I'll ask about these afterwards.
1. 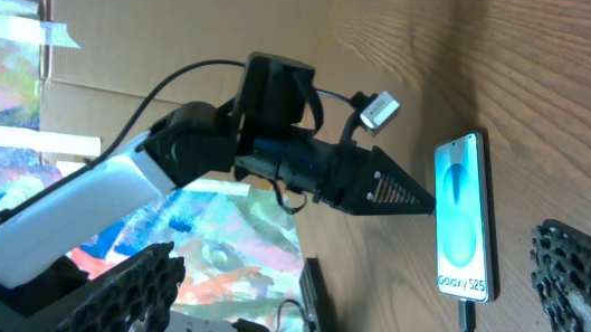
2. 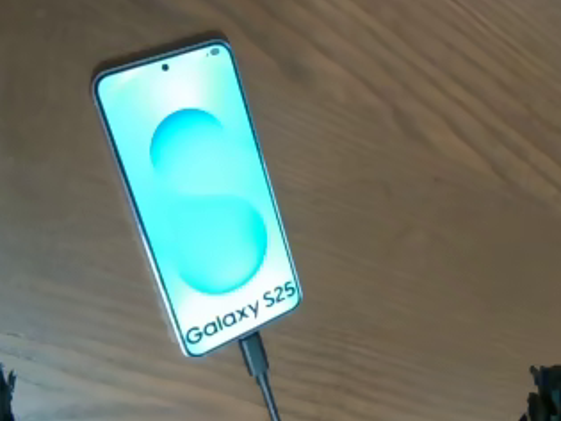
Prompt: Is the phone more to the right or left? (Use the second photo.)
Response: left

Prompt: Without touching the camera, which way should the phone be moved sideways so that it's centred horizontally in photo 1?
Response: left

